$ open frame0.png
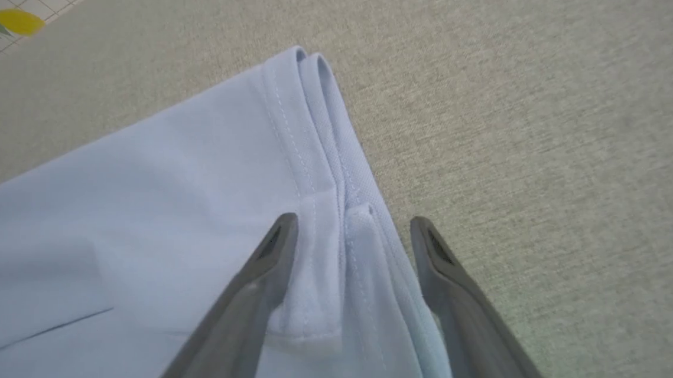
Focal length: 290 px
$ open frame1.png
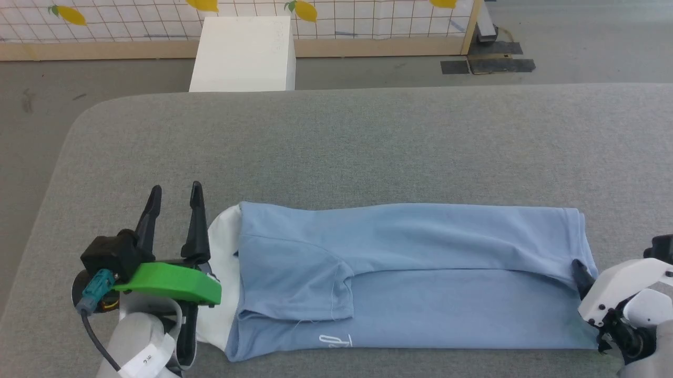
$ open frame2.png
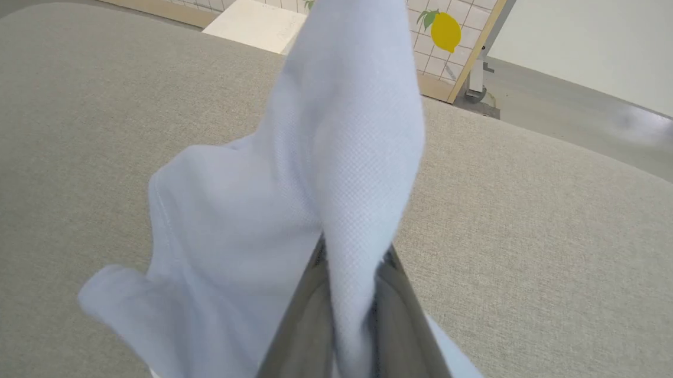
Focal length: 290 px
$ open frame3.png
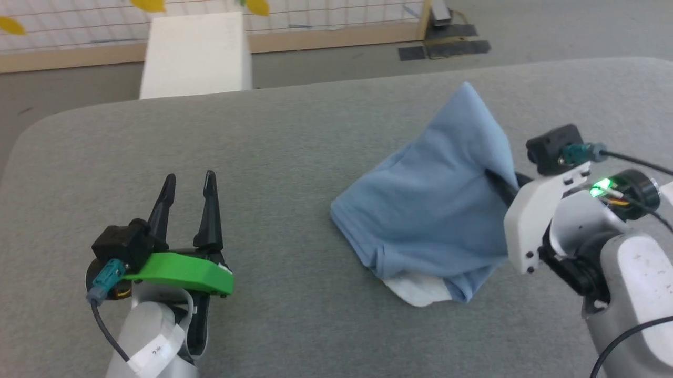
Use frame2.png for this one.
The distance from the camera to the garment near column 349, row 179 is 3.2 inches.
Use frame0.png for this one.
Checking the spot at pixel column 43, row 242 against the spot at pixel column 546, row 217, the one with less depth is the spot at pixel column 546, row 217.
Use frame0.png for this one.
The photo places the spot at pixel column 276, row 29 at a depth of 6.2 inches.
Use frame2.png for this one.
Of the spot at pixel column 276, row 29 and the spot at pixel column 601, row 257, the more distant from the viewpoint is the spot at pixel column 276, row 29.
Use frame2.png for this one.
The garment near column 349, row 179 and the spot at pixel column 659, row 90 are 48.9 inches apart.
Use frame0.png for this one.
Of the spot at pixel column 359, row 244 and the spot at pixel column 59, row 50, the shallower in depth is the spot at pixel column 359, row 244.
